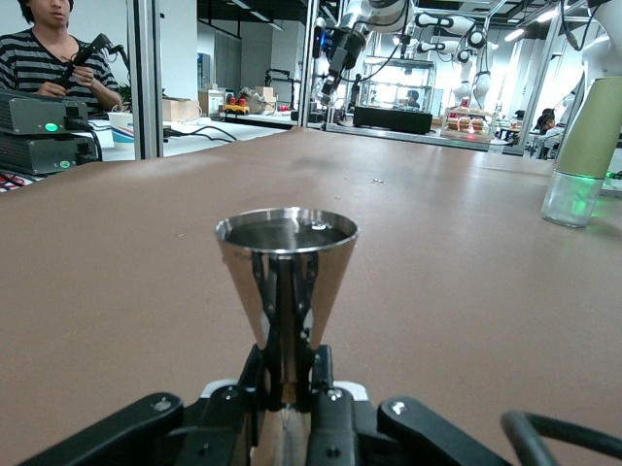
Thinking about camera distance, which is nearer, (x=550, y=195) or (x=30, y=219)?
(x=30, y=219)

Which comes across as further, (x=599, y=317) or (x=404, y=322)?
(x=599, y=317)

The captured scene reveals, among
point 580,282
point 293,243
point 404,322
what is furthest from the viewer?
point 580,282

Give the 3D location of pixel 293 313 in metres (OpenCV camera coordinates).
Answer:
(-0.006, 0.022, 0.111)

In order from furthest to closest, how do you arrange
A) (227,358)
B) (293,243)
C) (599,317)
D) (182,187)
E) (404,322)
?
(182,187), (599,317), (404,322), (227,358), (293,243)

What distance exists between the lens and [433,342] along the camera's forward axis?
11.02 inches

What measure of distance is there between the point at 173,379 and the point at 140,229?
0.838 ft

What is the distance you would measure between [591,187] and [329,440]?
0.694m

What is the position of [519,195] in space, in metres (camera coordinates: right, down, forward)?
(0.463, -0.094, 0.844)

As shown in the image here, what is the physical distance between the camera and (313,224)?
0.455ft

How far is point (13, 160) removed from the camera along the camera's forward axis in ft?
2.022

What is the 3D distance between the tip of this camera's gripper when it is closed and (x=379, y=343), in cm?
12.3

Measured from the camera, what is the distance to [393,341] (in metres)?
0.276

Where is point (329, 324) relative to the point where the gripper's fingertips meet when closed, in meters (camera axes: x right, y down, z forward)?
(0.023, 0.005, 0.124)

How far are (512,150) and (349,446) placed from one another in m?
2.493

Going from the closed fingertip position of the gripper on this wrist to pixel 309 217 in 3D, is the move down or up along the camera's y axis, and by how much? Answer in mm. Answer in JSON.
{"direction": "up", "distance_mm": 69}

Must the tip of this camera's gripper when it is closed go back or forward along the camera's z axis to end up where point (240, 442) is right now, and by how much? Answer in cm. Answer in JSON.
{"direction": "back", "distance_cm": 6.4}

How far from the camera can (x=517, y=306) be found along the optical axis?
346 millimetres

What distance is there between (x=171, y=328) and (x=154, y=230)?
198 millimetres

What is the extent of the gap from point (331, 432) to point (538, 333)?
0.278 meters

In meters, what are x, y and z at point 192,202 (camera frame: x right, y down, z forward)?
(-0.175, -0.050, 0.543)

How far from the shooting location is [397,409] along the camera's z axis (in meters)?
0.109

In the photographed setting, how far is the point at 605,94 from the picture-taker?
1.862ft

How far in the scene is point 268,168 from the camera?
0.836 metres

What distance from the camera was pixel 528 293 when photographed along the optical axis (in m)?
0.373

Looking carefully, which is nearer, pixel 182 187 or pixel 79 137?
pixel 182 187

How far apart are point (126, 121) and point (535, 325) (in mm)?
946
